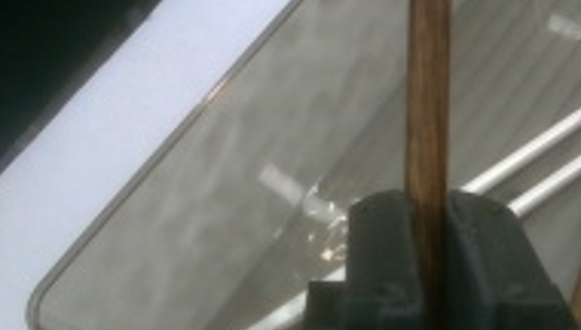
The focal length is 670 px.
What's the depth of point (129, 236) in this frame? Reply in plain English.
I'd say 21.7cm.

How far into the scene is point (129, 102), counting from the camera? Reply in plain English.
The depth is 35.1cm.

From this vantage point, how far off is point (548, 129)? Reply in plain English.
It's roughly 24.4cm from the lens.

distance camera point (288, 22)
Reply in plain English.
The camera is 22.7cm from point (288, 22).

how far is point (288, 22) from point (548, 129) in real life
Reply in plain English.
Somewhere around 10.5cm.

